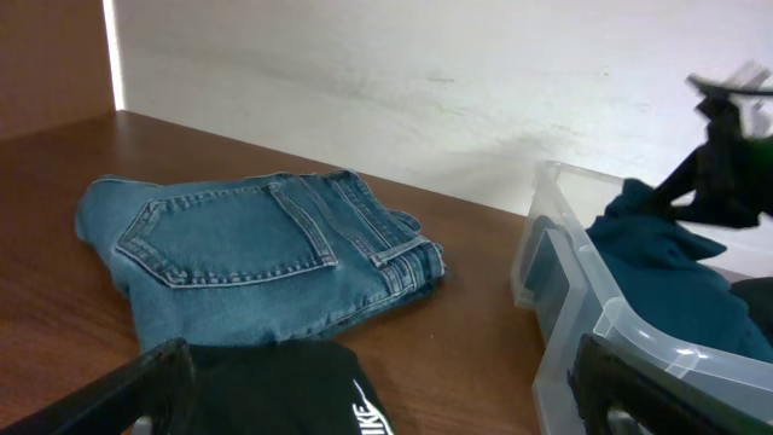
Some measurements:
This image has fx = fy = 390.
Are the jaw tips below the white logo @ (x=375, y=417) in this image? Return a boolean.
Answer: false
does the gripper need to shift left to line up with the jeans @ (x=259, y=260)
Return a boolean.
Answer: true
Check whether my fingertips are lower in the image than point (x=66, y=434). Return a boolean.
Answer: false
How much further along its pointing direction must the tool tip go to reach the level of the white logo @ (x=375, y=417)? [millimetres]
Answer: approximately 85 millimetres
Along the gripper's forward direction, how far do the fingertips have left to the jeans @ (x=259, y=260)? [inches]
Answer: approximately 7.6 inches
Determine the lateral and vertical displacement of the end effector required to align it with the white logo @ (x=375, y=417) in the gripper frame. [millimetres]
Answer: 7 millimetres to the left, 135 millimetres down
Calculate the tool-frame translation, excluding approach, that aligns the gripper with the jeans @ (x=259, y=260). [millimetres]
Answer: 102 millimetres to the left, 95 millimetres down
